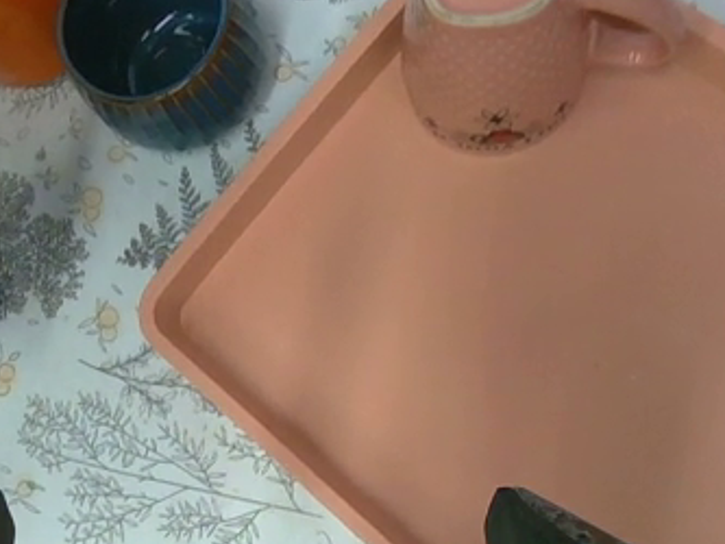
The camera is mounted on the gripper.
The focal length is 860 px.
The fingertips would come level with the mug near (517, 7) after a forward move of 7.0in.
The fingertips would come level with the salmon-pink tray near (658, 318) after a forward move of 6.0in.
From the hand's current position, the salmon-pink tray is to the right.
The lateral move that lines the hand up with the mug near (517, 7) is 3.3in right.
